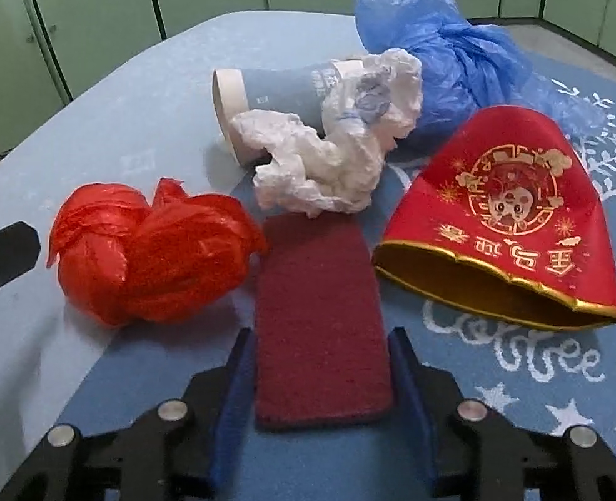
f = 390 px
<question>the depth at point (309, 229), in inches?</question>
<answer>Close to 5.8 inches.</answer>
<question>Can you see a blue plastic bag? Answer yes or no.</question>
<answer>Yes</answer>
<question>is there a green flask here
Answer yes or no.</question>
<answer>No</answer>
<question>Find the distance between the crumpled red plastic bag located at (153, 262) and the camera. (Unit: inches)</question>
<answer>Its depth is about 4.6 inches.</answer>
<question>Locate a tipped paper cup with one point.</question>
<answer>(272, 93)</answer>
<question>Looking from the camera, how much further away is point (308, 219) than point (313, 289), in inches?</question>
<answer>Estimated 0.8 inches.</answer>
